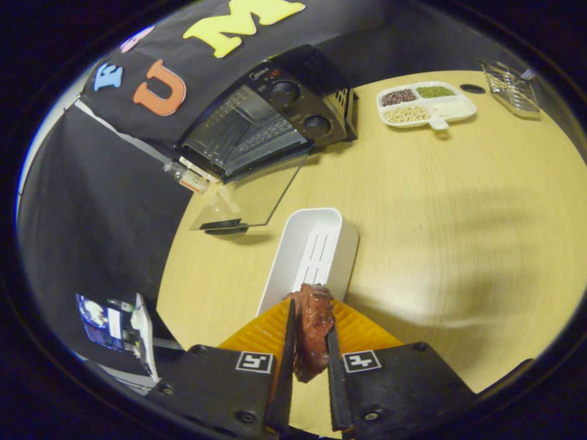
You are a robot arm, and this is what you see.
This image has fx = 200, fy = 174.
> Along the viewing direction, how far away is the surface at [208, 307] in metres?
about 0.305 meters
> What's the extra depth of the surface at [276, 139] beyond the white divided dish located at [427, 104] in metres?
about 0.170 meters
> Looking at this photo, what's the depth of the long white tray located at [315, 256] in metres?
about 0.211 meters
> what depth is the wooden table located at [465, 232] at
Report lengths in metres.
about 0.121 meters
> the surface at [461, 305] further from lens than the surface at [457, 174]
no
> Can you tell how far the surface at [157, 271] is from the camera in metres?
about 0.704 meters
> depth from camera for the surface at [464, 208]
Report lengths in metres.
about 0.130 meters
